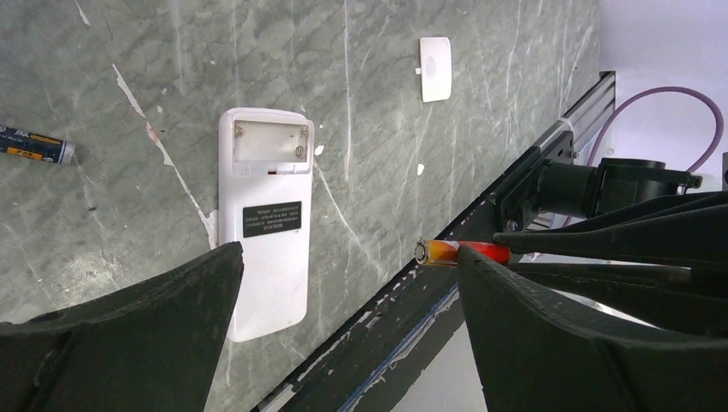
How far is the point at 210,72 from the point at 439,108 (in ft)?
0.640

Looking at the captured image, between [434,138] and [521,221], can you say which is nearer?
[434,138]

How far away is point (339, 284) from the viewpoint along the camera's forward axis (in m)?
0.281

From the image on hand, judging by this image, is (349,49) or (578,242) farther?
(349,49)

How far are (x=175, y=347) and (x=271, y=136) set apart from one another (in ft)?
0.456

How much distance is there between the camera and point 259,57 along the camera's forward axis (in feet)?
0.678

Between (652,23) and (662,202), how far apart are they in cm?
55.2

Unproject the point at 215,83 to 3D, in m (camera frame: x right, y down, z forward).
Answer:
(-0.078, -0.065, 0.193)

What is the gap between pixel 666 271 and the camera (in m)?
0.112

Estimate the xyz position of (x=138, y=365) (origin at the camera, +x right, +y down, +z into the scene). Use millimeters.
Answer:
(-50, 35, 81)

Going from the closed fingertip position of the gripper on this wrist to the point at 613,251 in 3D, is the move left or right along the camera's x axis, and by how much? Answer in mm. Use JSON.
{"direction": "right", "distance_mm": 89}

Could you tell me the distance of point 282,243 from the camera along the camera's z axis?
0.219 metres

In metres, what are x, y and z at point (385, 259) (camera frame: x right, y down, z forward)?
(0.018, 0.043, 0.310)

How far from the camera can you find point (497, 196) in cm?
41.2

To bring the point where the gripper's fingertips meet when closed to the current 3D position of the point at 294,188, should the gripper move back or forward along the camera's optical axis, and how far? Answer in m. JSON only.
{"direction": "forward", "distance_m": 0.068}

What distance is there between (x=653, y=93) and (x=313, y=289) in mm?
631

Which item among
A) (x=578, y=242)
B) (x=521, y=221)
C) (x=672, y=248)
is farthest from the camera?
(x=521, y=221)

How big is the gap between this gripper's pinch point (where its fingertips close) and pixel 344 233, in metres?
0.126

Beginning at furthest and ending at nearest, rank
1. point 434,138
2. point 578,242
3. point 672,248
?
1. point 434,138
2. point 578,242
3. point 672,248

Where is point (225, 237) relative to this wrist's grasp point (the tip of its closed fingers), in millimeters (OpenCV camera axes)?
(-68, -2, 51)

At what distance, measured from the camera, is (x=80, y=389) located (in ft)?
0.213

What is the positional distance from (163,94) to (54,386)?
153 millimetres

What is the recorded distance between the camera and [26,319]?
16.0 cm

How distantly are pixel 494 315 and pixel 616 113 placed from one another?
0.688m

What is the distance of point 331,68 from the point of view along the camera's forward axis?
239mm

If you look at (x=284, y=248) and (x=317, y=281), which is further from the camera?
(x=317, y=281)

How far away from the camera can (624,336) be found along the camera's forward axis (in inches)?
2.46
